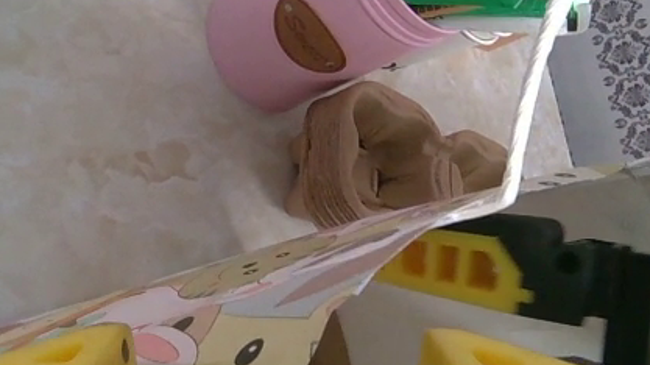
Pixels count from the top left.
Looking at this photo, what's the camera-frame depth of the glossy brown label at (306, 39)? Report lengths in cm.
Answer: 38.1 cm
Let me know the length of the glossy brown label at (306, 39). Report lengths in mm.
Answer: 55 mm
